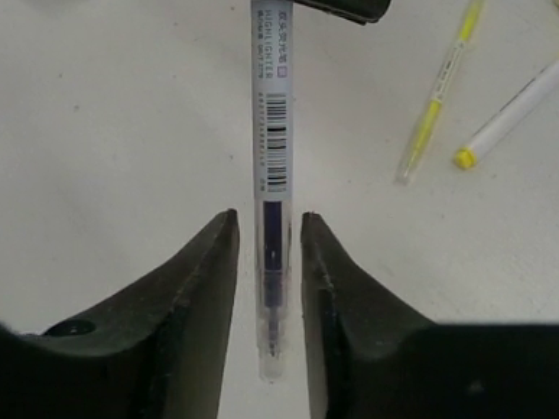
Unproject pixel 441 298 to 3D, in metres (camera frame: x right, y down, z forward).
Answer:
(0.086, 0.046, 0.301)

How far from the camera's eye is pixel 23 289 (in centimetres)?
35.1

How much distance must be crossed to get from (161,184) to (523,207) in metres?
0.216

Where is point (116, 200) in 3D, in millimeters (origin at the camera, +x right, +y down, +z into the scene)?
(-103, -6, 362)

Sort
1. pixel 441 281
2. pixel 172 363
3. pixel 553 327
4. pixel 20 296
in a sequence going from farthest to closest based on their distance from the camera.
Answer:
pixel 20 296 → pixel 441 281 → pixel 172 363 → pixel 553 327

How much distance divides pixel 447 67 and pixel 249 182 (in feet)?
0.467

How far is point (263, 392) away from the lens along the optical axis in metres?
0.302

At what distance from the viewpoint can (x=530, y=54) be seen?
34.3 centimetres

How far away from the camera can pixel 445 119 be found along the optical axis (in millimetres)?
338

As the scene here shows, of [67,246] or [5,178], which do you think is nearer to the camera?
[67,246]

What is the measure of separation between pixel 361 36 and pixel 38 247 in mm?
250

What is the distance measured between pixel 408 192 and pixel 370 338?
0.864 feet

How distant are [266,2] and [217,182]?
9.25 inches

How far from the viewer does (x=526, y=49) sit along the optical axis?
344 mm

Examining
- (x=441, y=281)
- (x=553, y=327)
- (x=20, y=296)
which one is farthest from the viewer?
(x=20, y=296)

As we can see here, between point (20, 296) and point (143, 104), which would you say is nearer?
point (20, 296)

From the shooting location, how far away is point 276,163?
13.1 centimetres

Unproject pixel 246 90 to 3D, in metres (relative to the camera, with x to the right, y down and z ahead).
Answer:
(-0.022, -0.080, 0.374)

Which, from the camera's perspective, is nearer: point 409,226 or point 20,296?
point 409,226

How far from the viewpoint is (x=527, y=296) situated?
11.53 inches

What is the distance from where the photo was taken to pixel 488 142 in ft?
1.051

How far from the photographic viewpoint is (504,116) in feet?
1.057

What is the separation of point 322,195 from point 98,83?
18.7 cm
